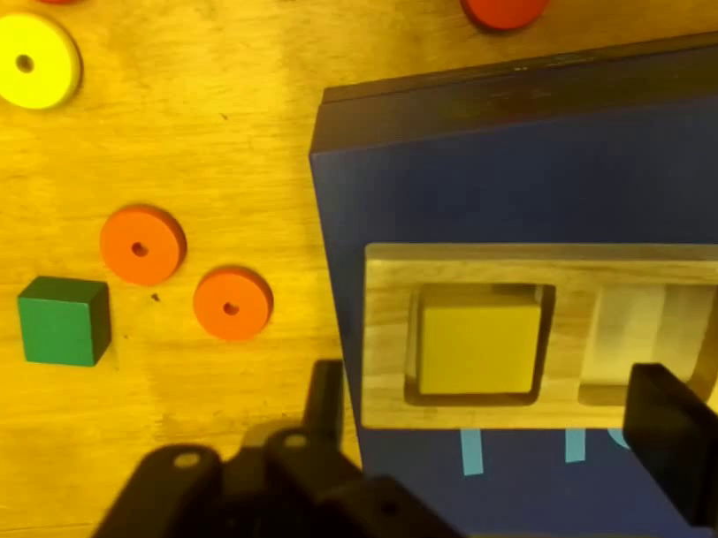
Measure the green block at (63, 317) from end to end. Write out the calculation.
Actual size ≈ 4.0 cm
Endpoints: (60, 364), (67, 278)
Size in the image = √((67 - 60)² + (364 - 278)²) = 86 px
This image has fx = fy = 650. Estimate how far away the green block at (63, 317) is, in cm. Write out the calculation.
Depth = focal length · actual size / size in the image = 650 · 4.0 / 86 = 30.2 cm
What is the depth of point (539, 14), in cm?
25.5
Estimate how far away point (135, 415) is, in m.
0.34
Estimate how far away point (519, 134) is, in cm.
16.6
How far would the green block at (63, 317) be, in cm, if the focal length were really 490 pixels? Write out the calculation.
Depth = focal length · actual size / size in the image = 490 · 4.0 / 86 = 22.8 cm
